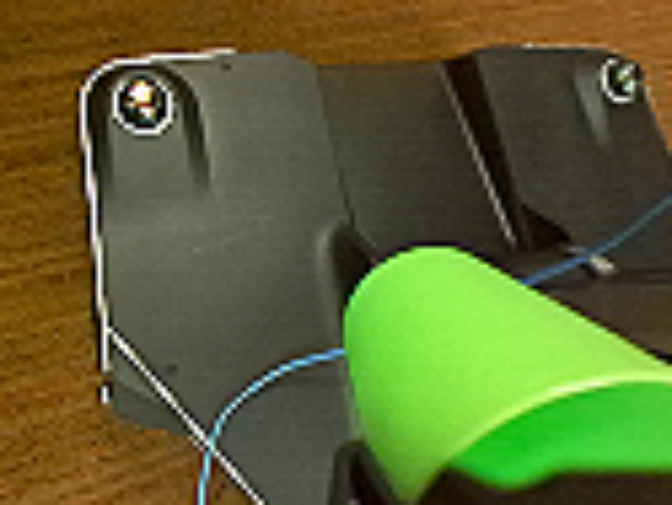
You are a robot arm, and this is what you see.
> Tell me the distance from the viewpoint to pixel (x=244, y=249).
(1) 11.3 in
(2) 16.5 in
2
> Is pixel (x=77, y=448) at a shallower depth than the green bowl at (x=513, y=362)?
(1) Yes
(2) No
2
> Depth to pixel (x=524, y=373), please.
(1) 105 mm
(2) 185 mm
1
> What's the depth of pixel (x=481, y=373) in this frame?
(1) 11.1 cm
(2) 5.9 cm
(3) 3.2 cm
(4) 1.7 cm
1
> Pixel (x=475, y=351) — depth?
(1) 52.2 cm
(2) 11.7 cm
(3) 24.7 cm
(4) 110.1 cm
2
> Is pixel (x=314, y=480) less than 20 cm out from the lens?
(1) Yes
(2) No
2
